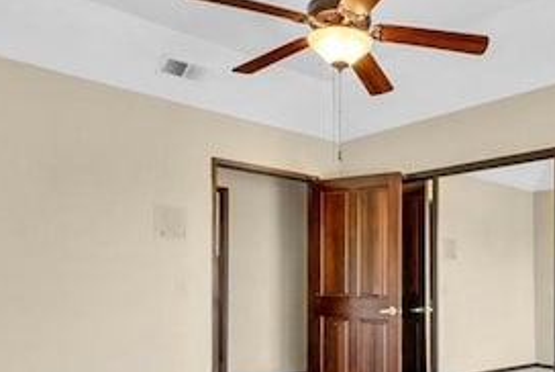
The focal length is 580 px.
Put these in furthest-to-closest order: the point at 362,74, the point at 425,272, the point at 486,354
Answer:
the point at 486,354, the point at 425,272, the point at 362,74

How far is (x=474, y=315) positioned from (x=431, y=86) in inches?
118

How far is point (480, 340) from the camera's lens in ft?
20.9

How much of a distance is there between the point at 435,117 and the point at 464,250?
2.17 m

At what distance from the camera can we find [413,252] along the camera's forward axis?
204 inches

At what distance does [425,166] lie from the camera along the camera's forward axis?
4.90 m

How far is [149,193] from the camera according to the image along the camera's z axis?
16.0 feet

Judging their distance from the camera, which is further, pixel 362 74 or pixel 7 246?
pixel 7 246

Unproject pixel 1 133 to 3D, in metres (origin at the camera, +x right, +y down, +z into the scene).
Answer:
(-1.75, -0.30, 4.39)

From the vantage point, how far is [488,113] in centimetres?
436

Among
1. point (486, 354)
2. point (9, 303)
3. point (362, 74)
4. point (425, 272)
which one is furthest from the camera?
point (486, 354)

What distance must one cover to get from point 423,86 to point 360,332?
7.21 ft

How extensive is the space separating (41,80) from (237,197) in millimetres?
2876

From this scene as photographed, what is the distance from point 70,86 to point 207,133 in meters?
1.06

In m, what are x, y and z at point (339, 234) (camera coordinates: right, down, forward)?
(0.61, 0.46, 5.47)

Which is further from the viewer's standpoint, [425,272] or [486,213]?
[486,213]

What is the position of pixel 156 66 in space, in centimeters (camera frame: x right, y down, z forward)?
(-84, -85, 481)

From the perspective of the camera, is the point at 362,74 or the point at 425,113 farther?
the point at 425,113

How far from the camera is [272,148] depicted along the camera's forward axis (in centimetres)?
558

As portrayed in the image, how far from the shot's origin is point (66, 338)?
172 inches

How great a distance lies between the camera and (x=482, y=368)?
6331 millimetres

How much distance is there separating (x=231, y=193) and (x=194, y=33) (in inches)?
107

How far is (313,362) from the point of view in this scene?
5.52 metres
